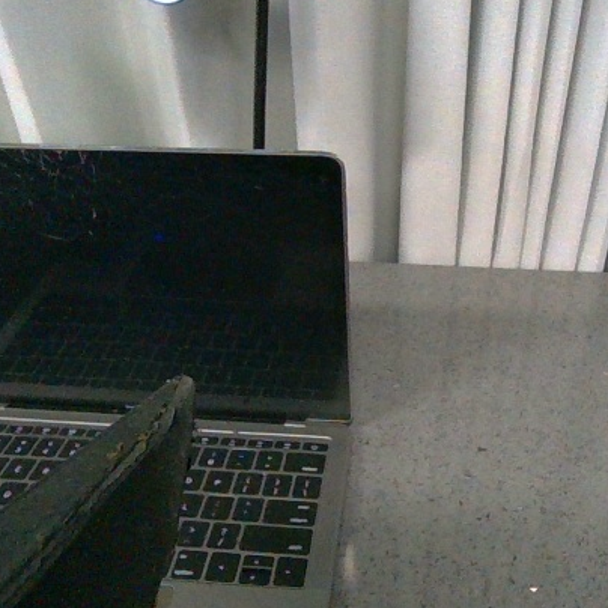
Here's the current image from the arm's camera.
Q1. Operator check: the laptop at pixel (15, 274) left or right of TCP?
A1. left

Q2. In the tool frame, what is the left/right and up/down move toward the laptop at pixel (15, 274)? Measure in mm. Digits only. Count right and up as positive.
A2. [-235, -121]

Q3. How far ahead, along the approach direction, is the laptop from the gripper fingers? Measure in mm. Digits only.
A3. 236

